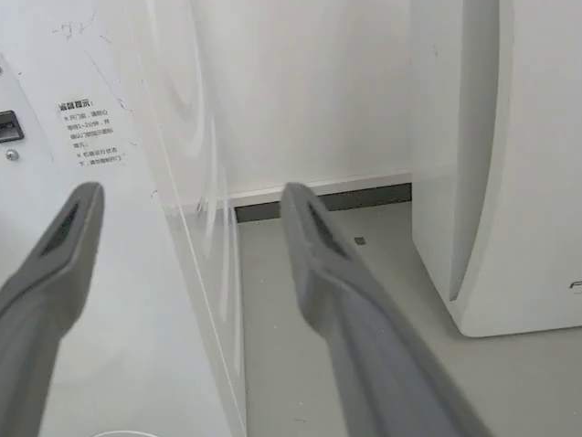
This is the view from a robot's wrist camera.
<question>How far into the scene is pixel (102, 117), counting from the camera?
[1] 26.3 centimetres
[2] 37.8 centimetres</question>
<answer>1</answer>
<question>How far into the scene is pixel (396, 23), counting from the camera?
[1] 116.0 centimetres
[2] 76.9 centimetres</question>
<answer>2</answer>
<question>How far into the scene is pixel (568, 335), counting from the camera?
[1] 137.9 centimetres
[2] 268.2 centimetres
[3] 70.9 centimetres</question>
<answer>3</answer>
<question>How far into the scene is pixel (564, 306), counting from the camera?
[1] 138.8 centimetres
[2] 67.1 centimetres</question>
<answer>2</answer>
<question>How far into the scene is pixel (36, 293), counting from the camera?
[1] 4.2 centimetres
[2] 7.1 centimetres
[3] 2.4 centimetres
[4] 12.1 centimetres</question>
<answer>2</answer>
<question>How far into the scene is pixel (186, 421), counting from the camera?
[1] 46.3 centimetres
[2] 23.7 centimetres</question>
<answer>1</answer>
